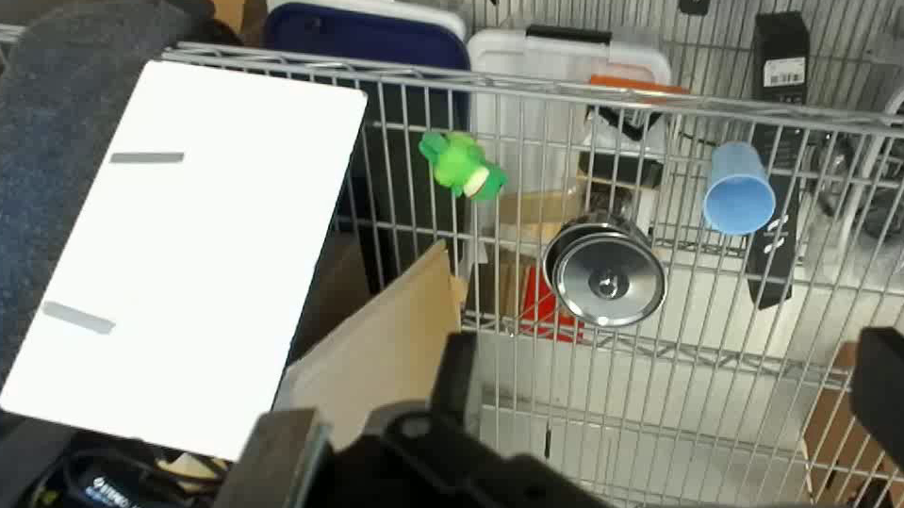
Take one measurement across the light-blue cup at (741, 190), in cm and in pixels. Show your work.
Physical size: about 7.1 cm
Edge pixels: (733, 235), (750, 145)
Size in the image = sqrt((750 - 733)^2 + (235 - 145)^2) = 92 px
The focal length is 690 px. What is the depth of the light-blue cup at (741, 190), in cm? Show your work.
Distance from the camera = focal length * physical size / size in the image = 690 * 7.1 / 92 = 53.2 cm
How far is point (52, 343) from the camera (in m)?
0.523
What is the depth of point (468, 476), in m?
0.094
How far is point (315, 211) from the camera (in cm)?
54.9
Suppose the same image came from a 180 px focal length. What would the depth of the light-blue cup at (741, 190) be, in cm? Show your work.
Distance from the camera = focal length * physical size / size in the image = 180 * 7.1 / 92 = 13.9 cm
